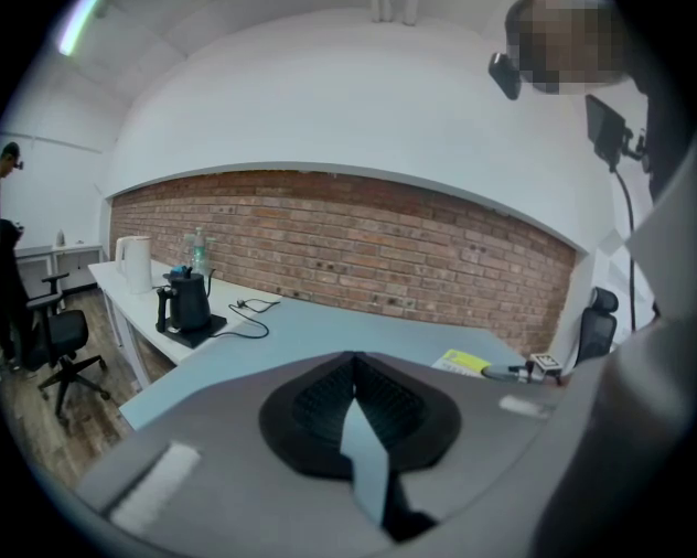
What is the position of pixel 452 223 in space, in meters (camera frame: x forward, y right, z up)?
(0.725, 0.521, 0.276)

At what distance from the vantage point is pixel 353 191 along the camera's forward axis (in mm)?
741

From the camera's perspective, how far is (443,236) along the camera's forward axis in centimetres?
74.2

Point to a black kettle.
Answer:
(185, 301)

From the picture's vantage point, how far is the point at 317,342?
536 millimetres

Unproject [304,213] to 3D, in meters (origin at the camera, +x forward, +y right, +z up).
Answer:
(0.783, -0.219, 0.327)

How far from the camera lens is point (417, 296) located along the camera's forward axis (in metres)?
0.808

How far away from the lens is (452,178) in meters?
0.566

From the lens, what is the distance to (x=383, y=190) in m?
0.728

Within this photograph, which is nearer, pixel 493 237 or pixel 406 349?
pixel 406 349

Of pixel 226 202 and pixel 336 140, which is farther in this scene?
pixel 226 202

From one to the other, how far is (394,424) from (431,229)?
0.835 metres

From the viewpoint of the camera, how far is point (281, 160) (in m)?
0.618

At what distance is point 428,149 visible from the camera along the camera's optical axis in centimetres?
55.1

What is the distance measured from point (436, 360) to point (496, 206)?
2.504 ft

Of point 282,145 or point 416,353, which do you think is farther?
point 282,145

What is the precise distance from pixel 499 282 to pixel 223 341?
4.217 feet

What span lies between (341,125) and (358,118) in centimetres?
8.5
